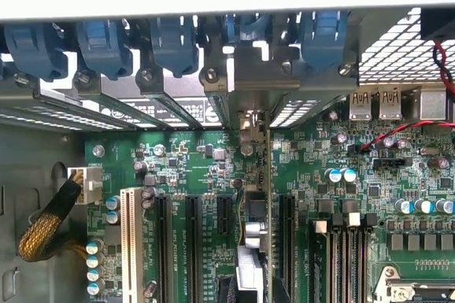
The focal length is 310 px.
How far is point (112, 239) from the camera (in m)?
0.208
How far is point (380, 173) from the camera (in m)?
0.202
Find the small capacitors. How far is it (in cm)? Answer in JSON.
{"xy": [334, 176], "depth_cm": 19.6}
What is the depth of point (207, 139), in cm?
20.7
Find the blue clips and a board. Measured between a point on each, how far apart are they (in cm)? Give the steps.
Blue clips: at (172, 45), depth ≈ 8.3 cm
Board: at (321, 160), depth ≈ 20.4 cm
Offset in the image plane ≈ 8.2 cm
Depth offset = 20.4 - 8.3 = 12.1 cm
Distance = √(offset in the image plane² + depth offset²) = √(8.2² + 12.1²) = 14.6 cm
